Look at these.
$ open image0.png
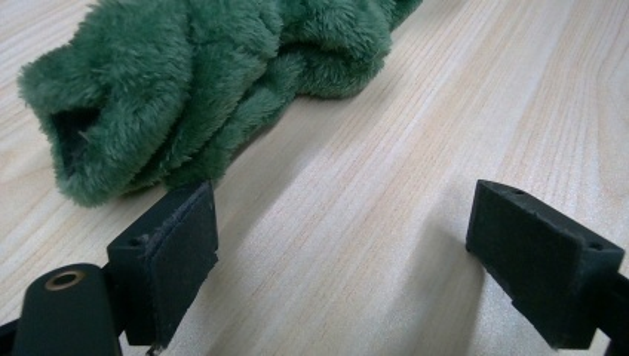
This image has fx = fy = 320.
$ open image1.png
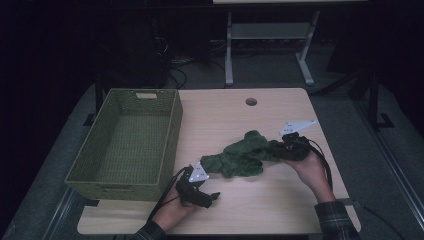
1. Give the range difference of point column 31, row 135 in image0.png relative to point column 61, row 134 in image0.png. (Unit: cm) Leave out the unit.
4.4
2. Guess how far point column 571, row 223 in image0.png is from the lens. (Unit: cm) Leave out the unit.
6.5
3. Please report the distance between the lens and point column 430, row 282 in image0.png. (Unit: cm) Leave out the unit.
9.8
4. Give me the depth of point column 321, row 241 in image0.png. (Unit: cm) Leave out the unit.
10.4
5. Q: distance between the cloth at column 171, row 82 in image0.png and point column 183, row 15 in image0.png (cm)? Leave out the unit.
1.8
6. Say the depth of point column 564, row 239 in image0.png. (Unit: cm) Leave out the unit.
6.1
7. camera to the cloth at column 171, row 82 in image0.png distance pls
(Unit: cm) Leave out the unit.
7.8
